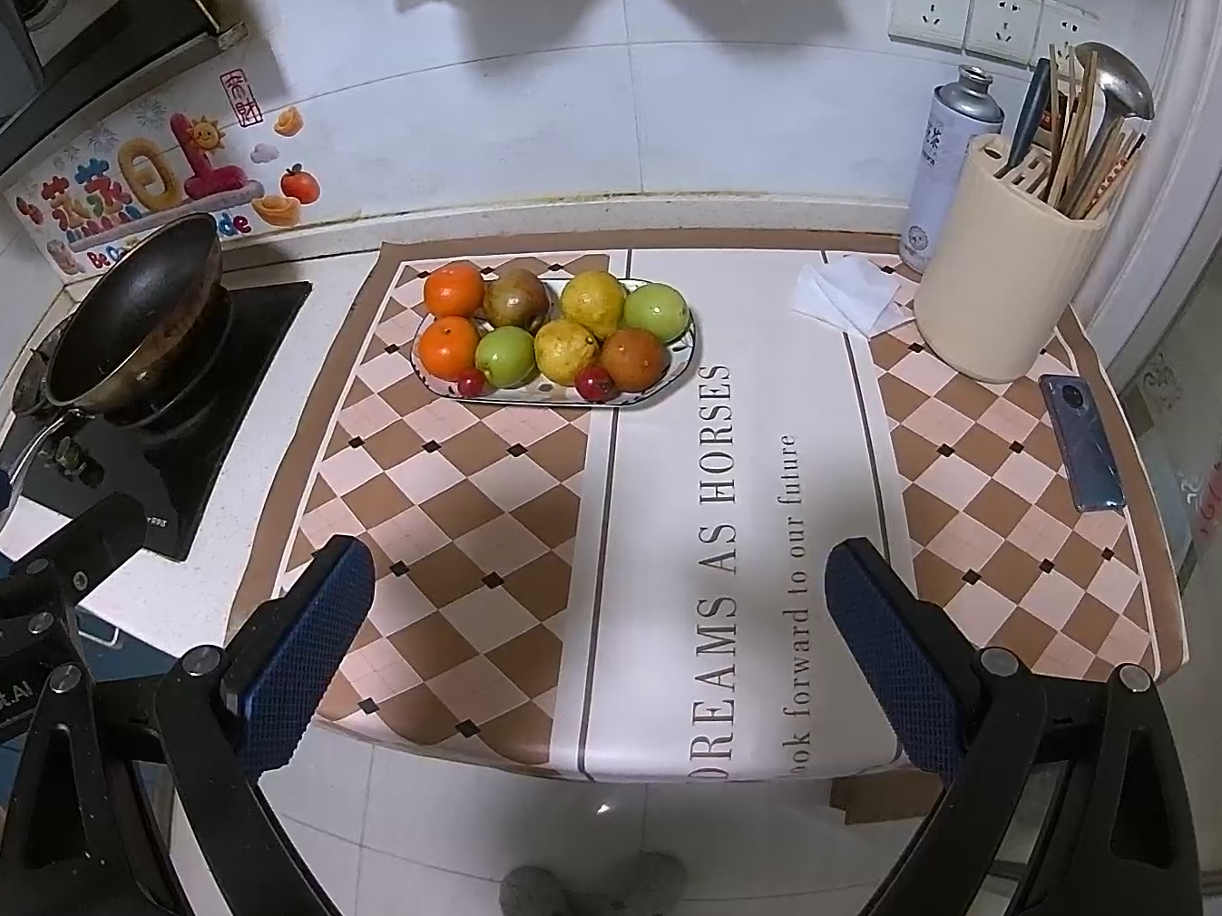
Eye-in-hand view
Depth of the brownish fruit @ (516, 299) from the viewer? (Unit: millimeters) 525 millimeters
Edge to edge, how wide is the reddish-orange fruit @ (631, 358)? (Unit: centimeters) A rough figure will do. 5 centimeters
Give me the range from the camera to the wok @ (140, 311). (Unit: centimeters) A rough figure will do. 60 centimeters
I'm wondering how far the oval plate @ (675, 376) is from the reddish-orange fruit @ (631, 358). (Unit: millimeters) 45 millimeters
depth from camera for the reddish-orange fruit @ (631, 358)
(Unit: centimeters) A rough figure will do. 47 centimeters
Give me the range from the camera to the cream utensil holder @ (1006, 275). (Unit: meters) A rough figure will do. 0.38 meters
